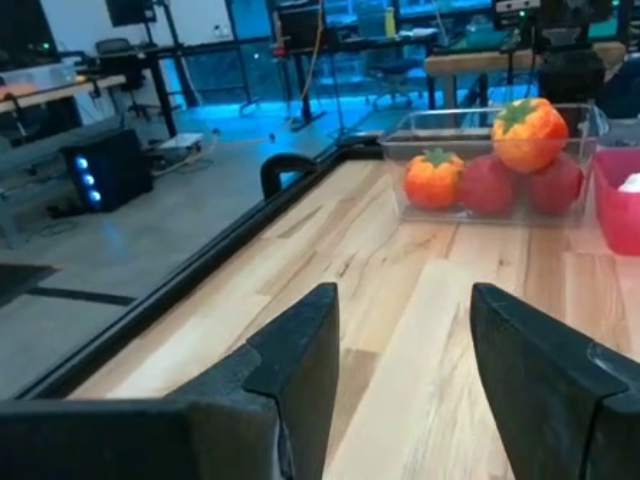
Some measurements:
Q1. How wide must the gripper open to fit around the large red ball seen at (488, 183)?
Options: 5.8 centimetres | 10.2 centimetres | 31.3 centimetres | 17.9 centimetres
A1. 5.8 centimetres

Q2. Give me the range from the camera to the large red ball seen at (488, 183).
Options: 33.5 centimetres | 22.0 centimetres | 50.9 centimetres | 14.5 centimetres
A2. 50.9 centimetres

